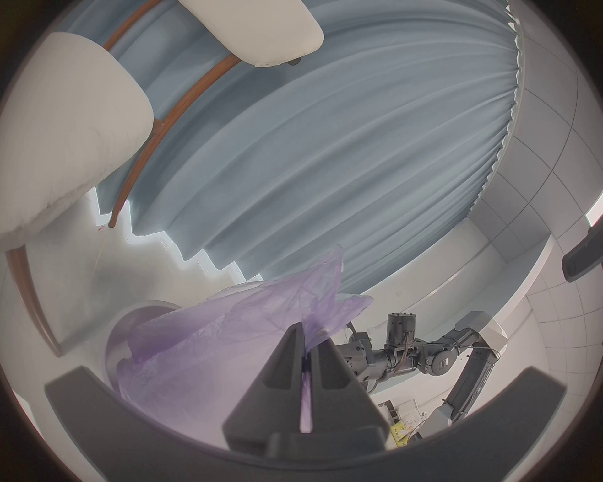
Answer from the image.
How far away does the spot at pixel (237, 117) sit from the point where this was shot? Roughly 30.9 cm
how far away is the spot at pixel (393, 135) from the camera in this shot Roughly 52.1 cm
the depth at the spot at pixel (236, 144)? Roughly 40.3 cm
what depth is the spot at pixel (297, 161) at Roughly 45.6 cm
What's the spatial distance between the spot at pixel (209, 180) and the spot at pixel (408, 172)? Roughly 89.0 cm
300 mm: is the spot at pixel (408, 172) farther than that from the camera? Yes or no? Yes
